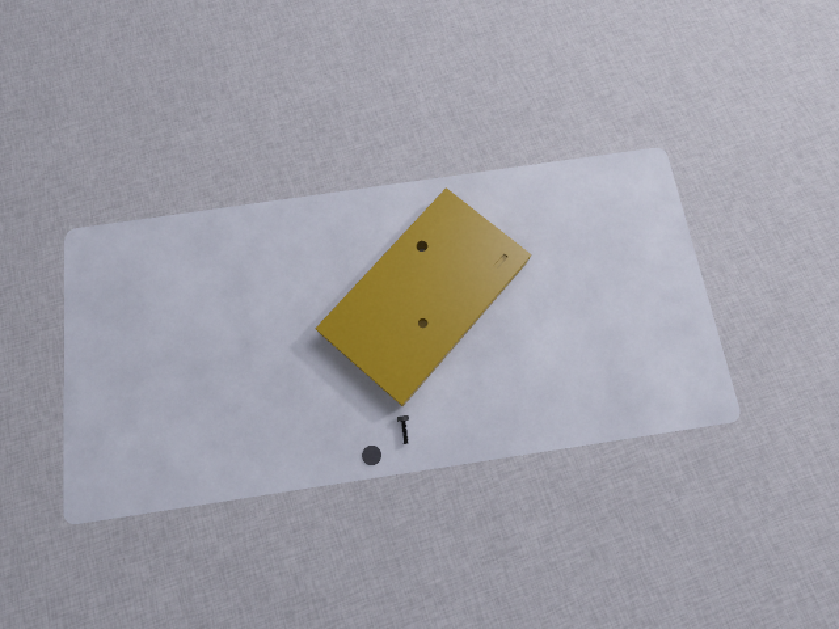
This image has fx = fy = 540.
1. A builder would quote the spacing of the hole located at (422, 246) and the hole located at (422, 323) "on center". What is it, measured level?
approximately 3.1 inches
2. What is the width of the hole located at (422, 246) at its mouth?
approximately 0.5 inches
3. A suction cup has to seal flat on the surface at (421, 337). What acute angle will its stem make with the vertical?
approximately 0 deg
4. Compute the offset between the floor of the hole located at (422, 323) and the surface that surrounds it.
approximately 0.3 inches
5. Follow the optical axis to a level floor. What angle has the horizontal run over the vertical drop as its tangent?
approximately 14 deg
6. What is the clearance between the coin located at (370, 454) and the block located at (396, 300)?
approximately 1.8 inches
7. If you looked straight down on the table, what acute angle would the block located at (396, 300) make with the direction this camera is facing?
approximately 42 deg
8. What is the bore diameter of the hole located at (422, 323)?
approximately 0.4 inches
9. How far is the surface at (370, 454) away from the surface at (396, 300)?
approximately 5.9 inches
